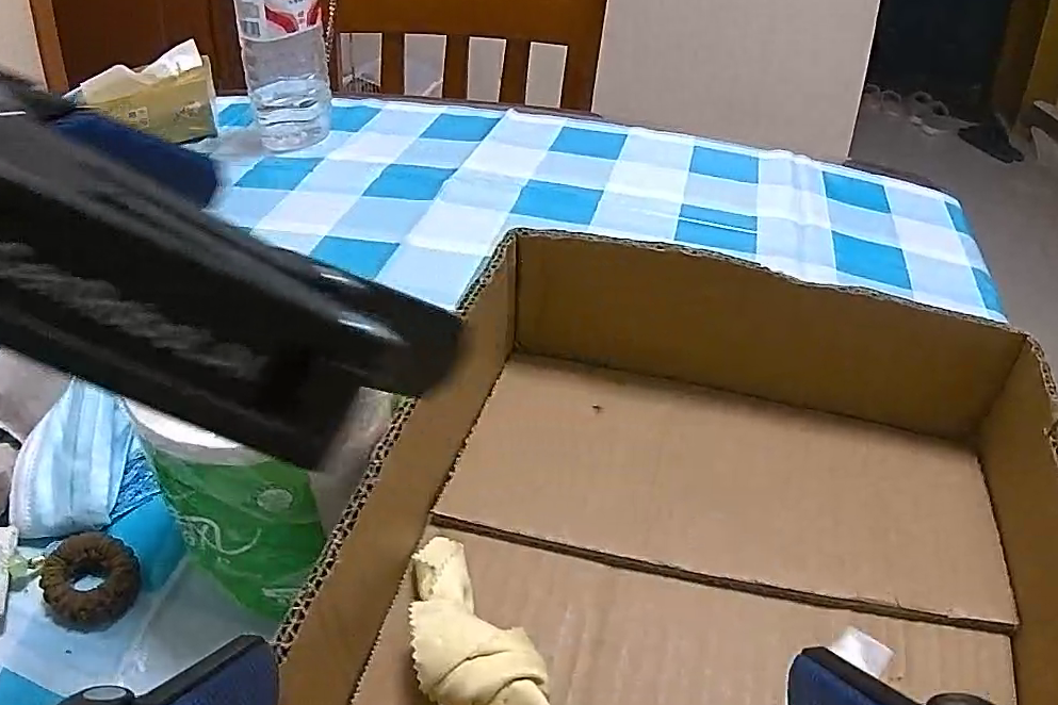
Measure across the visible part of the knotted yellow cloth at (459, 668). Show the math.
Physical span ≈ 3.6 cm
Edges: (425, 694), (514, 628)
Apparent span = √((514 − 425)² + (694 − 628)²) = 111 px
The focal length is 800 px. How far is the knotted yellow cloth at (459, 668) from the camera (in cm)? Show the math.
Depth = focal length × physical span / apparent span = 800 × 3.6 / 111 = 25.9 cm
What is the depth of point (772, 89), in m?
1.866
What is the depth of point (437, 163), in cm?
56.4
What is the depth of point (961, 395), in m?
0.339
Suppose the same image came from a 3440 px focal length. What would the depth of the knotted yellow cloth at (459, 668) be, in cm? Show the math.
Depth = focal length × physical span / apparent span = 3440 × 3.6 / 111 = 111.6 cm
